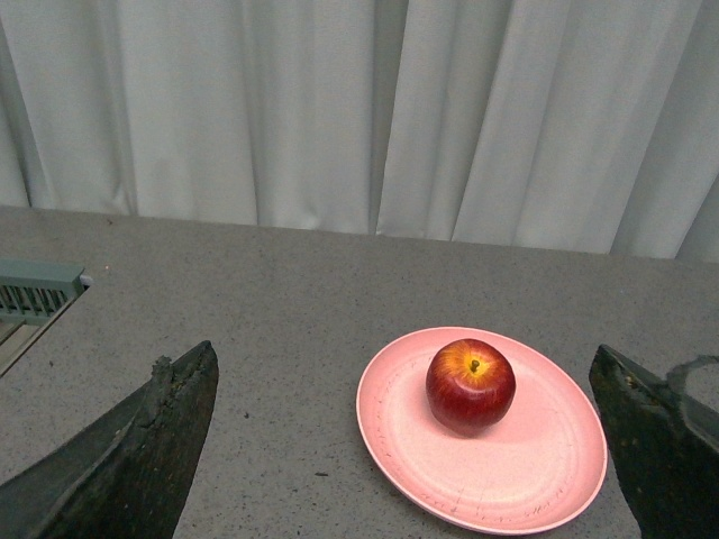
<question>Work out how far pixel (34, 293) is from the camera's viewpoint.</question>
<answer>Depth: 60.3 cm.</answer>
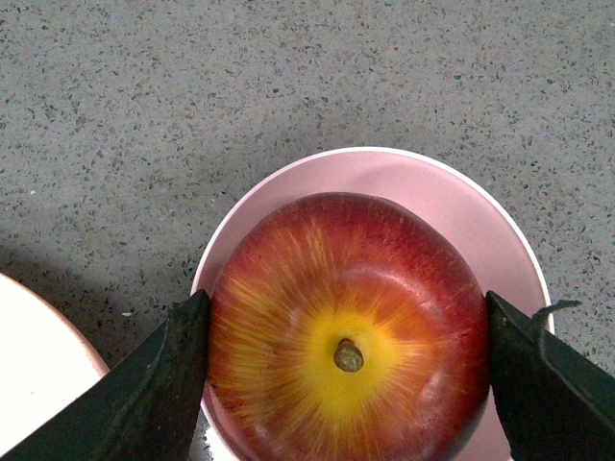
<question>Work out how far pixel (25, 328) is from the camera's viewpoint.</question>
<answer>Depth: 13.1 cm.</answer>
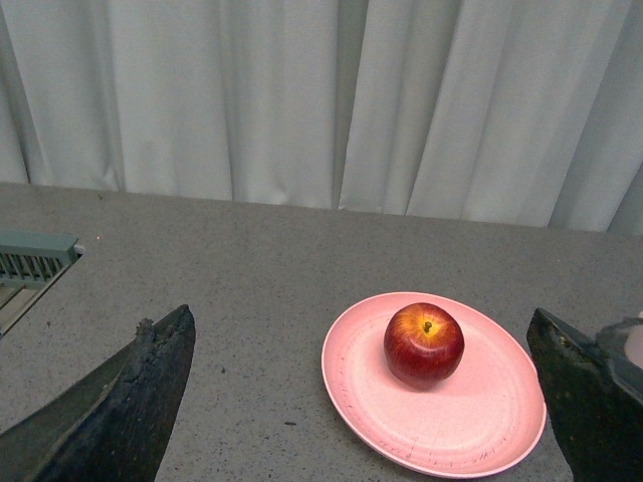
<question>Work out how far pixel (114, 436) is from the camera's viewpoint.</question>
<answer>Depth: 6.7 cm.</answer>
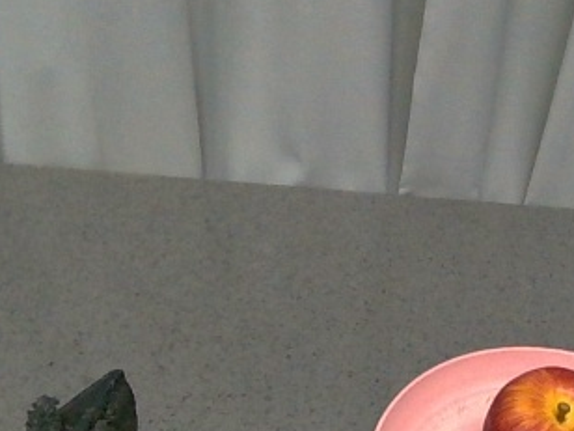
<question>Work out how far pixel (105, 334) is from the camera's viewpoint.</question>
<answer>Depth: 55.4 cm.</answer>
